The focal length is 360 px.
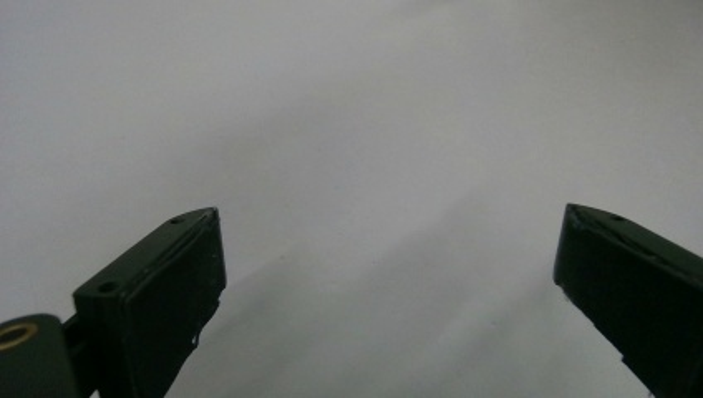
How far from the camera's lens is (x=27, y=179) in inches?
5.25

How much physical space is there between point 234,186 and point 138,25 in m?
0.107

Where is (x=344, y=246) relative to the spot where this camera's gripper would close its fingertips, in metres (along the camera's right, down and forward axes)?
(-0.012, 0.009, 0.013)

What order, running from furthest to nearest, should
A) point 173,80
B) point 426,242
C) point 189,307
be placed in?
point 173,80, point 426,242, point 189,307

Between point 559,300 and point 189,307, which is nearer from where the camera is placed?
point 189,307

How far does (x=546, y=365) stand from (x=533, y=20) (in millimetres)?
171

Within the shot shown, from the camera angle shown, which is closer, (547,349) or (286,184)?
(547,349)

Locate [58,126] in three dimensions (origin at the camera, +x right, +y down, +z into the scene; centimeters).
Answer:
(-11.9, -2.9, 14.5)

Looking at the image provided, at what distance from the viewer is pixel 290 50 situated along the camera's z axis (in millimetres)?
171

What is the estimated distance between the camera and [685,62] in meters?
0.180

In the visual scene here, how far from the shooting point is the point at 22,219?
4.96 inches

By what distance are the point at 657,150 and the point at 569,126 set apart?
37 mm

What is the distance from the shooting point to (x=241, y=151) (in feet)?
0.470

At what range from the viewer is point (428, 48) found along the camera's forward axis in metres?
0.176

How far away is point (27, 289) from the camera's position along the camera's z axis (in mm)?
115

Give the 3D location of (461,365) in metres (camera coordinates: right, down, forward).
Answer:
(0.034, 0.051, 0.110)

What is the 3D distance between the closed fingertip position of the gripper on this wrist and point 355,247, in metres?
0.018

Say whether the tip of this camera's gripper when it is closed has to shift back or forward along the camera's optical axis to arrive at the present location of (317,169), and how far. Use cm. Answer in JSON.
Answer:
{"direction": "forward", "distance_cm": 2.7}

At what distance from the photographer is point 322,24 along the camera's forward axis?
0.595 feet

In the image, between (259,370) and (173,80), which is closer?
(259,370)

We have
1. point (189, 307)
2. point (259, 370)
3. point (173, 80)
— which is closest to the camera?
point (189, 307)

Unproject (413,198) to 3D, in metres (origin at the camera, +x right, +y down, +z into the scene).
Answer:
(0.023, 0.000, 0.137)

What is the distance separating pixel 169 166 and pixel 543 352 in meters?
0.146

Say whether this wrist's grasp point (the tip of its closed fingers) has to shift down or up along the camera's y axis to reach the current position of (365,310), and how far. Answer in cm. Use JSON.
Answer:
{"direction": "down", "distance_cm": 2.9}

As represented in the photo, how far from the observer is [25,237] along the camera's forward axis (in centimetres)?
12.3

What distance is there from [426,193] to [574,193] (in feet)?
0.193
